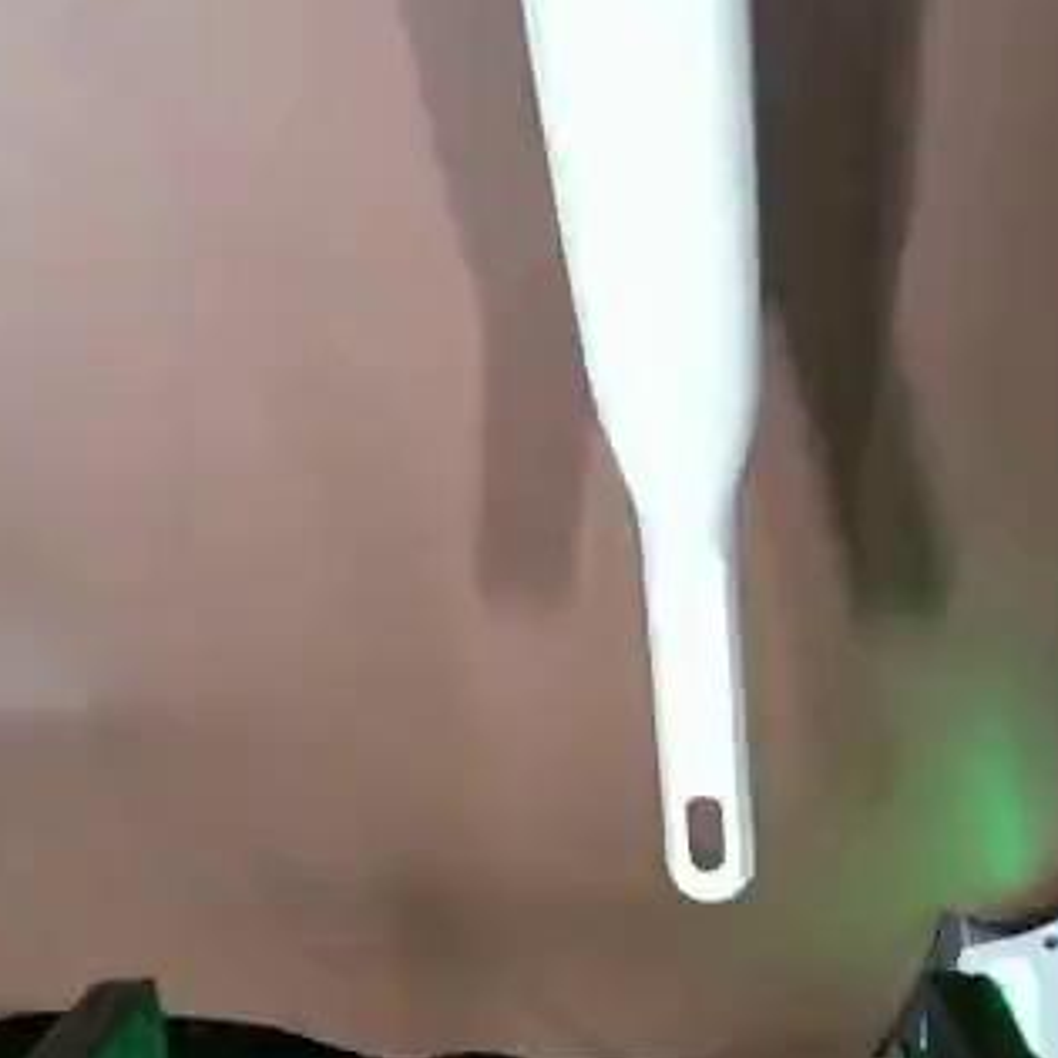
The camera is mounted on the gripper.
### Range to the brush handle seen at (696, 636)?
12.6 in

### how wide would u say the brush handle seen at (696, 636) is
0.9 in

